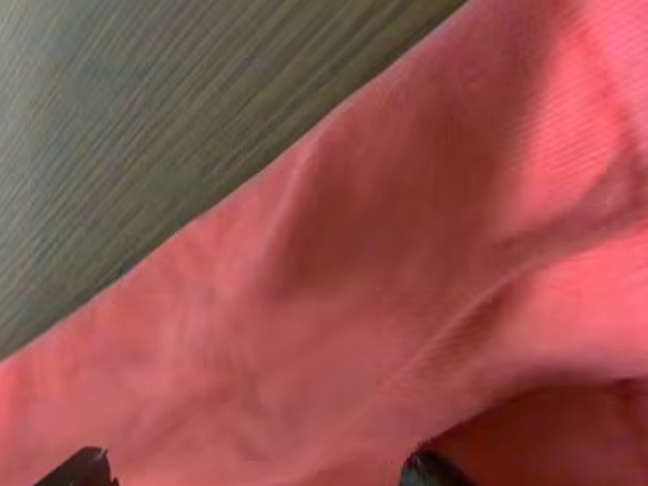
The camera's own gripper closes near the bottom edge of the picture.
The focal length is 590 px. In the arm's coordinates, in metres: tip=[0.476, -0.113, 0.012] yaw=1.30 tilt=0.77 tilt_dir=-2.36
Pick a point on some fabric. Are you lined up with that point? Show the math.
Fabric: pixel (542, 224)
Spot straight below the gripper: (314, 448)
Error right in the picture: about 0.038 m
Error up in the picture: about 0.042 m
Picture right, in the arm's axes = (cos(yaw), sin(yaw)) = (cos(1.30), sin(1.30)) = (0.267, 0.964)
Picture up, in the arm's axes = (-sin(yaw), cos(yaw)) = (-0.964, 0.267)
Move = error right * picture right + error up * picture up = 0.038 * (0.267, 0.964) + 0.042 * (-0.964, 0.267) = (-0.030, 0.048) m
Goal = tip + move = (0.476, -0.113) + (-0.030, 0.048) = (0.446, -0.065) m
Length of the move = sqrt((-0.030)^2 + 0.048^2) = 0.057 m
Lined up (within 0.02 m)? 0.057 >= 0.02, so no
